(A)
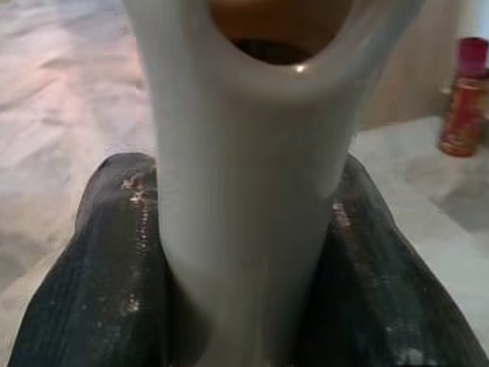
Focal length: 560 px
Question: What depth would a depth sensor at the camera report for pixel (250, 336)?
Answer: 73 mm

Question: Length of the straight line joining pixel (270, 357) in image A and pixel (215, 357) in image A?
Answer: 8 mm

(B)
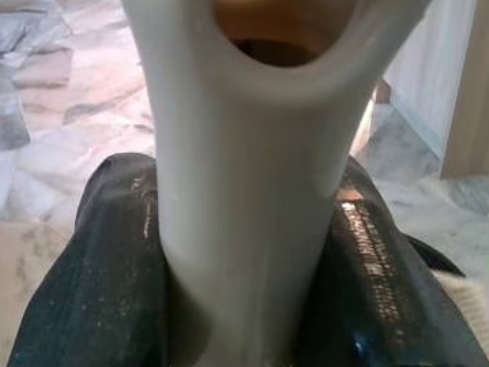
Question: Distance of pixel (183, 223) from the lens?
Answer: 63 mm

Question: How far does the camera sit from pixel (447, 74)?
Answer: 1288 mm

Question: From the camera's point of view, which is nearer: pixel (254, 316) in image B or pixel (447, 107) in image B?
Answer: pixel (254, 316) in image B

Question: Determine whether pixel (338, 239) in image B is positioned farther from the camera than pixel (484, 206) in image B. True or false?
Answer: false

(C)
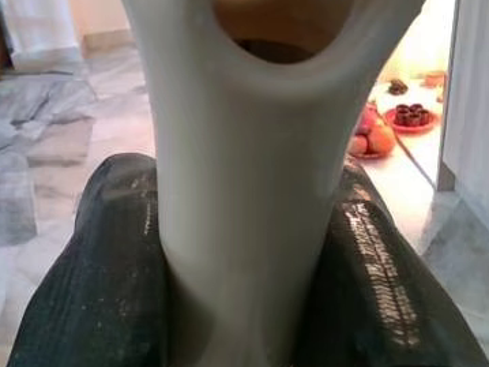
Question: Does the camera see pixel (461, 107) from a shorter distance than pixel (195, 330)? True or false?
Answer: false

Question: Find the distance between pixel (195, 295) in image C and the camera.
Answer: 69 mm

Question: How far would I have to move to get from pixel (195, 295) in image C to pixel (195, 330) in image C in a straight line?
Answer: 7 mm

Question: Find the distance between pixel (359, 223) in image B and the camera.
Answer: 78 mm

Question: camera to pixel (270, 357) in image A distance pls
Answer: 78 mm

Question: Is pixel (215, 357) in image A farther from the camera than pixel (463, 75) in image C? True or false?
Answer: false

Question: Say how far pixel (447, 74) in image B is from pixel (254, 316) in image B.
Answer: 1326 mm

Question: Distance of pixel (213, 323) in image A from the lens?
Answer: 71 mm

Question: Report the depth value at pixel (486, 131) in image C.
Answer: 1171 mm

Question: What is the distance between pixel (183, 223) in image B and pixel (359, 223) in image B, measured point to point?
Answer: 27 mm

